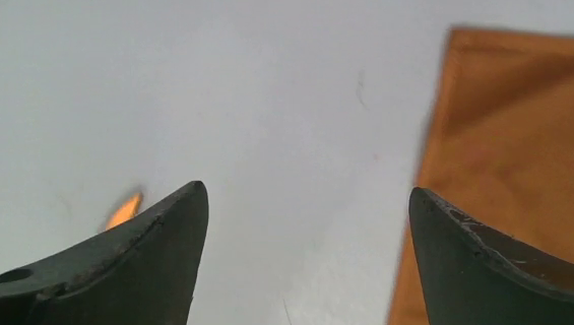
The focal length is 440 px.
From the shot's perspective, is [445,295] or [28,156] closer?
[445,295]

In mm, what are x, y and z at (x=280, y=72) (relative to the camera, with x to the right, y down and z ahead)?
(-3, -48, 232)

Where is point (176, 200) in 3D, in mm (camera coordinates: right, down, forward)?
(-32, 11, 128)

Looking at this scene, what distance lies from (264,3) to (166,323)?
0.165m

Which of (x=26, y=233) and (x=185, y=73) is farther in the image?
(x=26, y=233)

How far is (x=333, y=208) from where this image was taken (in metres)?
0.253

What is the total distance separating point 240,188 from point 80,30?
123mm

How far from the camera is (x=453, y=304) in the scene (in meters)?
0.103

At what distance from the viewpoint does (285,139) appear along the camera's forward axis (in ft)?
0.798

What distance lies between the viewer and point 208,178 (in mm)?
258

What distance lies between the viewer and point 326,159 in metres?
0.244

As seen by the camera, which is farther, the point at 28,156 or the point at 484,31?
the point at 28,156

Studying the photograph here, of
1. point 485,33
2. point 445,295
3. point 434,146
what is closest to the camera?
point 445,295

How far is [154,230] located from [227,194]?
15.5 centimetres

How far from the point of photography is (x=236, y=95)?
0.239 meters

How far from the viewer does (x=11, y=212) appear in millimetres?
284

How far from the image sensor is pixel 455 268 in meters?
0.101

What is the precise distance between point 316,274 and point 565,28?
0.191 m

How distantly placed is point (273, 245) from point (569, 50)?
192 millimetres

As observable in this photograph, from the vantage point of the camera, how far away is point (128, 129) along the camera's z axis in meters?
0.255

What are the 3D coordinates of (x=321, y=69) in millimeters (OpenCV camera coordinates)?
(18, -49, 228)

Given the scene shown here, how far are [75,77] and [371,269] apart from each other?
8.01 inches

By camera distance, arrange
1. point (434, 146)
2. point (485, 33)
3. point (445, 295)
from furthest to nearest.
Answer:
point (434, 146) > point (485, 33) > point (445, 295)
